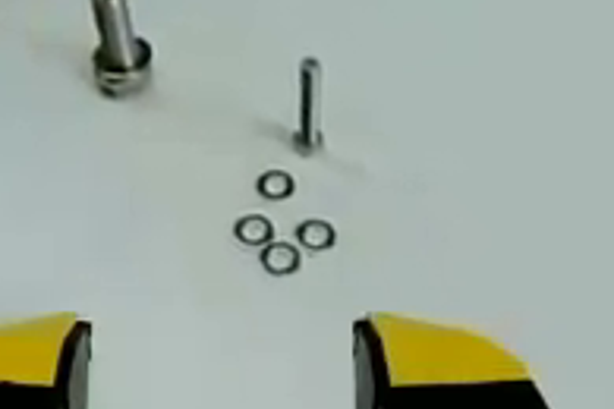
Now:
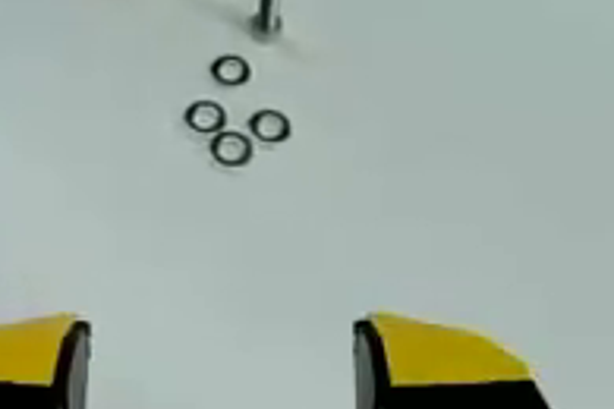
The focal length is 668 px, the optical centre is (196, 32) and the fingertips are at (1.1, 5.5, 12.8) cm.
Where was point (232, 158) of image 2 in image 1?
[281, 267]
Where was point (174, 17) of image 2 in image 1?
[220, 137]
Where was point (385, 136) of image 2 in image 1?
[427, 235]
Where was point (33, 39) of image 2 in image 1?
[84, 163]
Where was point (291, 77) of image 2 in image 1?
[334, 187]
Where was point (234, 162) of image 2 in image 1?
[283, 270]
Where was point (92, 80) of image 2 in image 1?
[145, 200]
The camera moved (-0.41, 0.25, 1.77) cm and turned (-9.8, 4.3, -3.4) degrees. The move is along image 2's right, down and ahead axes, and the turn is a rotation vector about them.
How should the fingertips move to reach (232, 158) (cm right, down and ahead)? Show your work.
Same point in image 1: (281, 267)
Lens distortion: too large to triangulate
Depth by eye ≈ 28.6 cm
Right of the camera = (x - centre x) · depth / focal length = (232 - 196) · 28.6 / 668 = 1.5 cm
Down from the camera = (y - centre y) · depth / focal length = (158 - 32) · 28.6 / 668 = 5.4 cm
Offset = (right, down, depth) - fingertips = (1.5, 5.4, 28.6) - (1.1, 5.5, 12.8) = (0.4, -0.1, 15.8) cm
Between the fingers? no
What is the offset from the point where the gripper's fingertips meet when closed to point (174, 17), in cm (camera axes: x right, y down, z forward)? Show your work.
Same point in image 1: (220, 137)
Lens distortion: small
Without the rotation = (220, 137) rotated by (9.8, -4.3, 3.4) degrees = (167, 22)
Disparity in x = 167 - 174 = -7 px, too small to triangulate
Depth by eye ≈ 33.9 cm
Right of the camera = (x - centre x) · depth / focal length = (174 - 196) · 33.9 / 668 = -1.1 cm
Down from the camera = (y - centre y) · depth / focal length = (17 - 32) · 33.9 / 668 = -0.8 cm
Offset = (right, down, depth) - fingertips = (-1.1, -0.8, 33.9) - (1.1, 5.5, 12.8) = (-2.2, -6.3, 21.1) cm
Between the fingers? no
